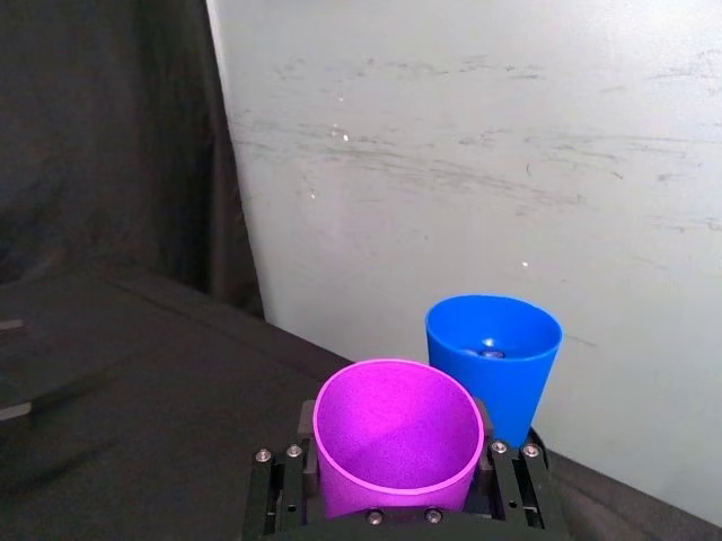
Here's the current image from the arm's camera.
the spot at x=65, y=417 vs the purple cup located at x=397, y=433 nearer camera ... The purple cup located at x=397, y=433
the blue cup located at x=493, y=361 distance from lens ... 7.2 inches
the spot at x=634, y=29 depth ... 17.5 inches
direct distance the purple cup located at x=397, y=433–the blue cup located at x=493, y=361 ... 2.0 inches
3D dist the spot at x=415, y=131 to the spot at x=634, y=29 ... 11.1 inches
